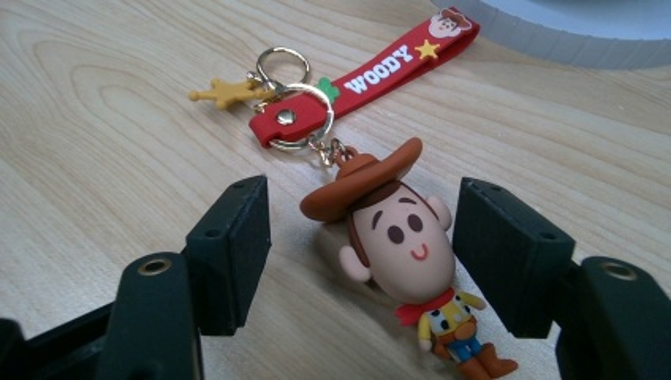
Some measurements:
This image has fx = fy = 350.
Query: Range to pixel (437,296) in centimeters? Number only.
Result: 9.3
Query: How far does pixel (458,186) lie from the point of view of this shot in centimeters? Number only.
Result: 12.5
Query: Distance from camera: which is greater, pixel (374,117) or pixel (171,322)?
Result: pixel (374,117)
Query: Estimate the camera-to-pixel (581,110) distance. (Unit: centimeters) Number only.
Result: 14.2
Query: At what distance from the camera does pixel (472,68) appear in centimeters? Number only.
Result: 15.4
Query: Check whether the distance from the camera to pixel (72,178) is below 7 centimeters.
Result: No
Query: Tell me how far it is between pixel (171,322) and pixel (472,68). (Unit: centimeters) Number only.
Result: 15.3
